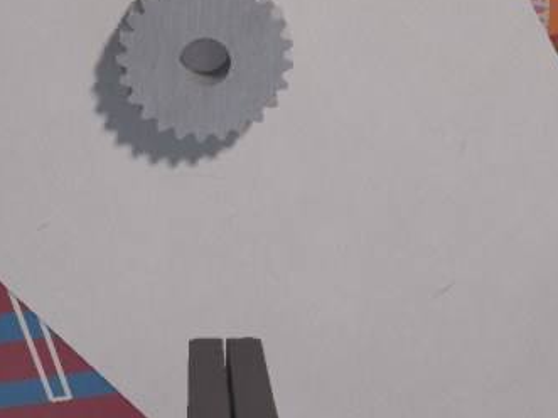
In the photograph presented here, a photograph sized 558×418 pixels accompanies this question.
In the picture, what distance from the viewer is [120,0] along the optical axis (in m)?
0.260

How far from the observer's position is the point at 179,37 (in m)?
0.256

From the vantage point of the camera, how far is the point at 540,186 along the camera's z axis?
0.311m

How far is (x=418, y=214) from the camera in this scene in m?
0.313

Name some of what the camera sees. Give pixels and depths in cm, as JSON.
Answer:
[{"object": "gear", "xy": [204, 16], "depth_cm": 25.3}]

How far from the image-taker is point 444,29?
0.907ft
